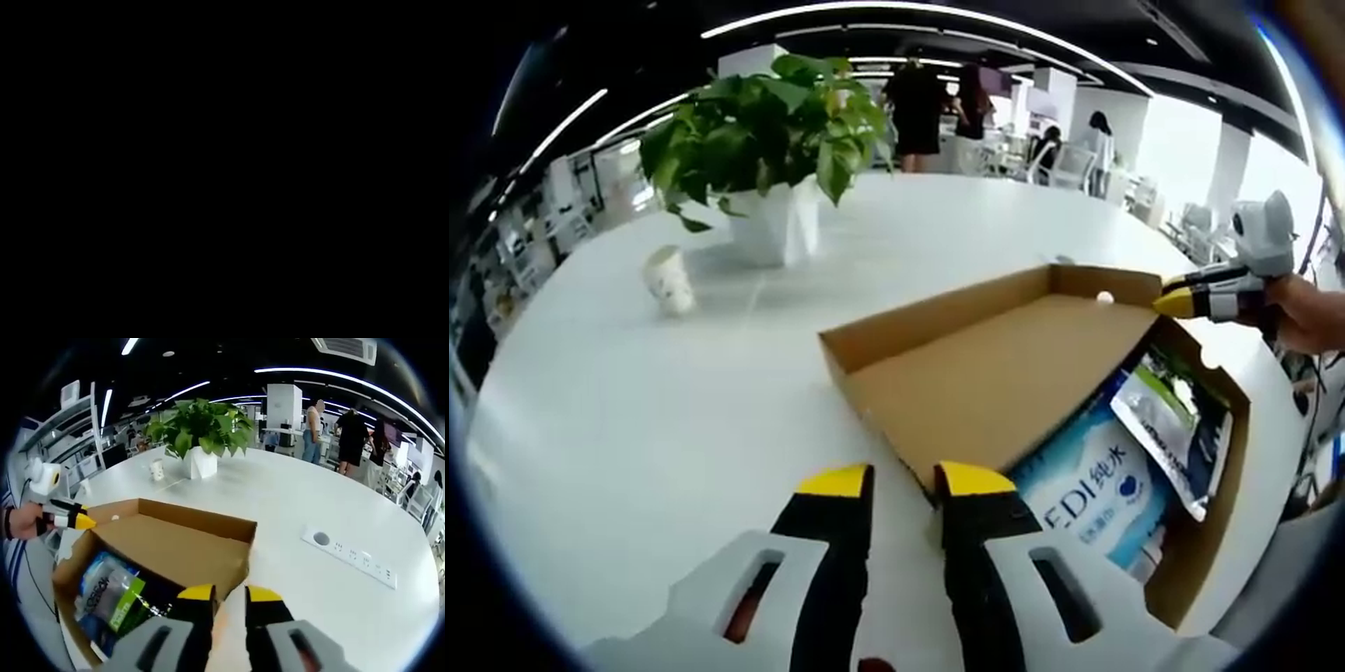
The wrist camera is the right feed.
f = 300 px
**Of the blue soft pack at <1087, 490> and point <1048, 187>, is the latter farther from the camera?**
Yes

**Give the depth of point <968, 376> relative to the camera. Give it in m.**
~0.201 m

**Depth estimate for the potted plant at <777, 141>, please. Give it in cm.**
~25.6 cm

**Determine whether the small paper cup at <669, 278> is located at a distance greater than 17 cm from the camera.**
Yes

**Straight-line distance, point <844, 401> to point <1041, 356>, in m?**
~0.165 m

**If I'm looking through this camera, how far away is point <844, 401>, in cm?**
~24.7 cm

